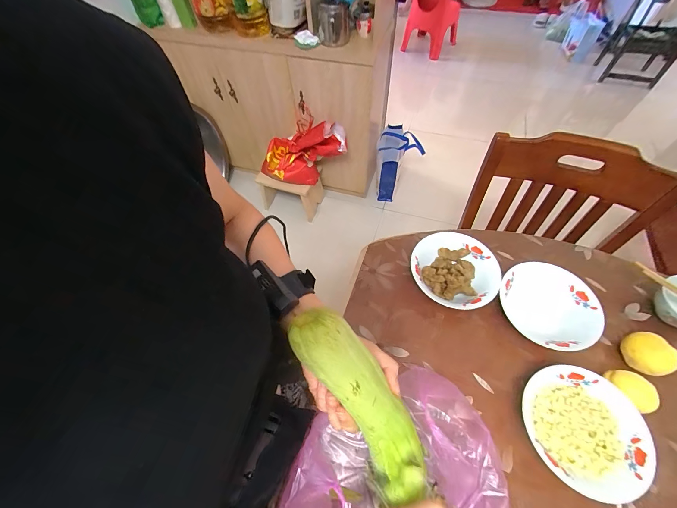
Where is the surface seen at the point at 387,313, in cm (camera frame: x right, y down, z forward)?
(10.1, 12.4, 60.1)

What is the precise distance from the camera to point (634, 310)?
570 mm

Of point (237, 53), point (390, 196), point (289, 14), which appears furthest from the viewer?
point (390, 196)

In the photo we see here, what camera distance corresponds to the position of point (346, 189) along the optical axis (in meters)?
1.80

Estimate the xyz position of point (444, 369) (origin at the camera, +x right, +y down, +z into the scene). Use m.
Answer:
(0.198, 0.216, 0.540)

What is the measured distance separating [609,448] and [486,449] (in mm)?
192

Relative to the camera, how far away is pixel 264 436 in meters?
0.31

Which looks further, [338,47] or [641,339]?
[338,47]

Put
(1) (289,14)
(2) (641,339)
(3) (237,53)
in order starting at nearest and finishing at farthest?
(2) (641,339), (1) (289,14), (3) (237,53)

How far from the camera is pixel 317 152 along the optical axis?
146.5cm

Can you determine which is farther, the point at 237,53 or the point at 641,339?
the point at 237,53

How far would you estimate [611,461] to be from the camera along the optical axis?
42.2 centimetres

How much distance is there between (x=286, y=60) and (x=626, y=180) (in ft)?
4.33

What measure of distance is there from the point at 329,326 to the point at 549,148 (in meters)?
0.72

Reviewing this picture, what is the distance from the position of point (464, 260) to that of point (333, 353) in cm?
45.9

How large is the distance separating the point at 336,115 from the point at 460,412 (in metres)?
1.40

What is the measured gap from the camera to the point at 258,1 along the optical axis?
119.9cm

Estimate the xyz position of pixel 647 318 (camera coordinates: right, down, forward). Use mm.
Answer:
(600, 125, 559)

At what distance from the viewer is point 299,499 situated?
36.1 cm

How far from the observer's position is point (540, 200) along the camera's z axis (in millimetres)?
766

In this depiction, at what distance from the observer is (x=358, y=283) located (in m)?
0.63

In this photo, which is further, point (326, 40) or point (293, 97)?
point (293, 97)

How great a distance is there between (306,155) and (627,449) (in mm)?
1471
